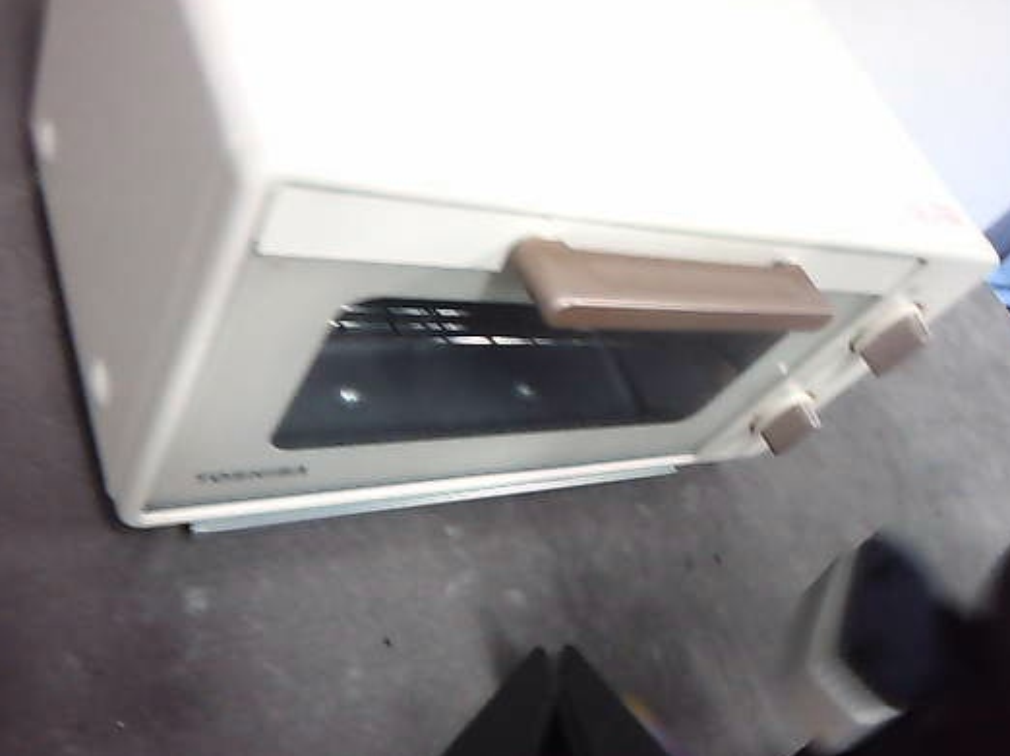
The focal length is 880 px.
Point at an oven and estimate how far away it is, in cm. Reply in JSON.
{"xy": [502, 111], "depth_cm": 26.2}
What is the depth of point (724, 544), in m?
0.530
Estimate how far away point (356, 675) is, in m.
0.365
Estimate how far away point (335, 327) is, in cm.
26.8
